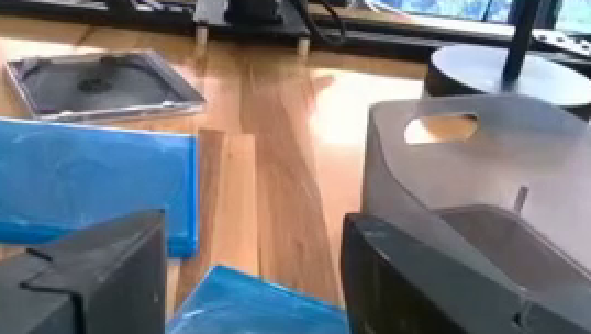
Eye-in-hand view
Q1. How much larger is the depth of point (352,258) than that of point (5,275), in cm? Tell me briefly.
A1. The distance from the camera to point (352,258) exceeds that to point (5,275) by 3.4 cm.

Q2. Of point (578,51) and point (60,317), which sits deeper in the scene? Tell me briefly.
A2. Of point (578,51) and point (60,317), the more remote from the camera is point (578,51).

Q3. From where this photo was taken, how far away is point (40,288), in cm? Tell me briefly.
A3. Relative to the camera, point (40,288) sits at a depth of 6.6 cm.

